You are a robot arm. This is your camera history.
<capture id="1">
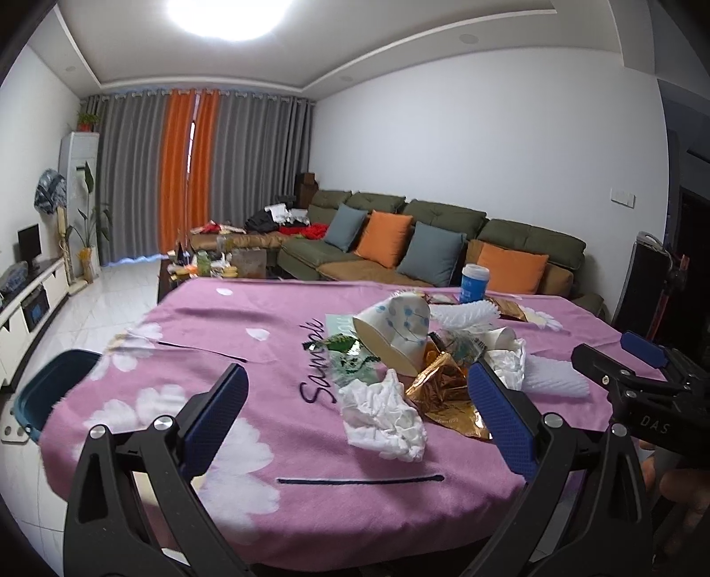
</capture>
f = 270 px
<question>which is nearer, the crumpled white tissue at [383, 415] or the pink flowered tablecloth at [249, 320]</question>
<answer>the crumpled white tissue</answer>
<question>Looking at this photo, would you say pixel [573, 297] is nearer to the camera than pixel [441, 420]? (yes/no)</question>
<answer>no</answer>
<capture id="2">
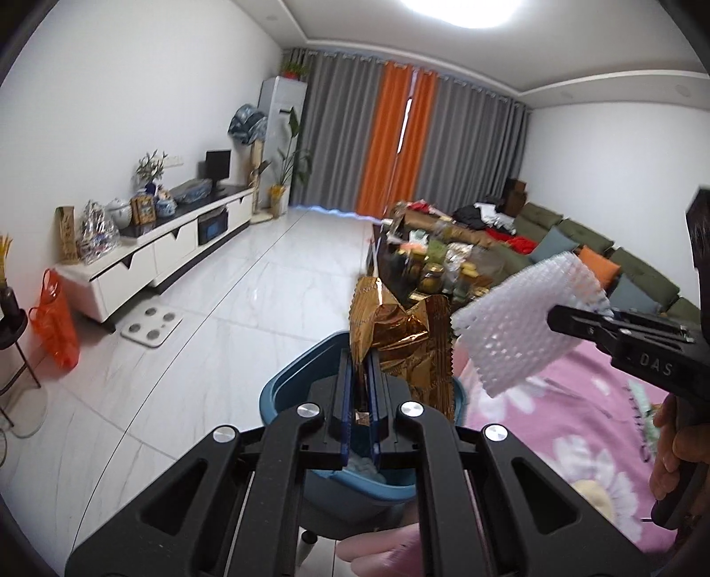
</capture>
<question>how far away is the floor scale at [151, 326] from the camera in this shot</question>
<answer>109.1 cm</answer>
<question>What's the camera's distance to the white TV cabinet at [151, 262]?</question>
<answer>121.2 cm</answer>
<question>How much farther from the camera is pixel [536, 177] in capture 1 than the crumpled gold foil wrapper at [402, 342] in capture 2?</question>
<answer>127.9 cm</answer>
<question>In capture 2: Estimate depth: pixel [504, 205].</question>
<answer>313.9 cm</answer>
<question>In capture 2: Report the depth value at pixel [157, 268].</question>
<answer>128.2 cm</answer>
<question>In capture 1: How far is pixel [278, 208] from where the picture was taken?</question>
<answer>302.9 cm</answer>
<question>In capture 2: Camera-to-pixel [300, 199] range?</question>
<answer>360.5 cm</answer>
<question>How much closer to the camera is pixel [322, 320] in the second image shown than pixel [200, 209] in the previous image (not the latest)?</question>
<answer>160.3 cm</answer>
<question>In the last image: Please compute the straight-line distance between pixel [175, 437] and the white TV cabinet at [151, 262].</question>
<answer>100.0 cm</answer>
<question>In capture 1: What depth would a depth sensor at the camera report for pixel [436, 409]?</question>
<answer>20.6 cm</answer>
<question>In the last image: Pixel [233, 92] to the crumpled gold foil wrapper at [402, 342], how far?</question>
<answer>302.0 cm</answer>
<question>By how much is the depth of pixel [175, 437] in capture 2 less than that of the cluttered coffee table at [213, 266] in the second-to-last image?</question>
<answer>43.4 cm</answer>
